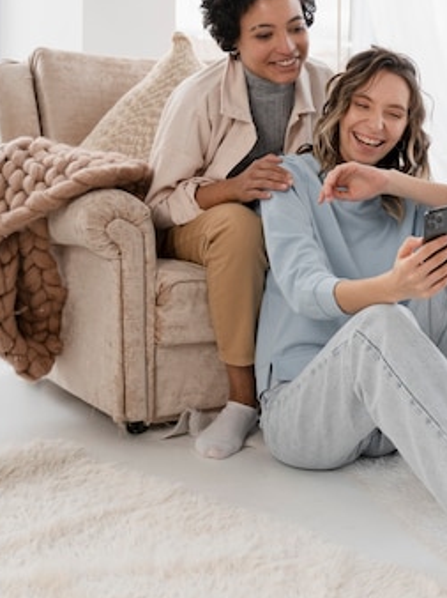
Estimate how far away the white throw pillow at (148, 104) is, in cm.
245.9
